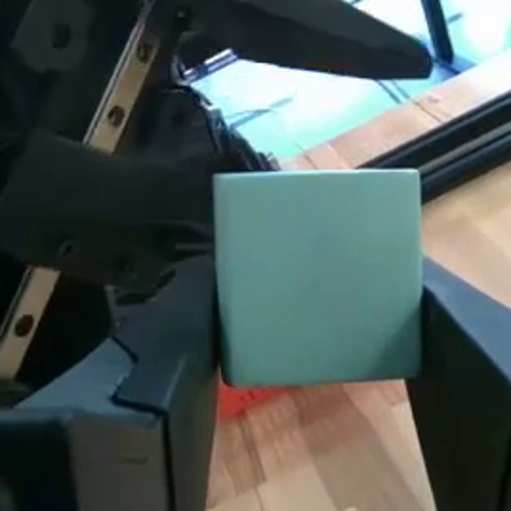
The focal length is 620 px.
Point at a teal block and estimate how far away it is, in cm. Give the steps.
Position in the image: (319, 246)
Edges: (316, 173), (322, 382)
Span in the image = √((322 - 316)² + (382 - 173)²) = 209 px
Real span ≈ 3.0 cm
Depth = focal length × real span / span in the image = 620 × 3.0 / 209 = 8.9 cm
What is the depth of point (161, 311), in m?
0.083
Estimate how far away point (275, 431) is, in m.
0.413
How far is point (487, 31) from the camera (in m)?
2.800
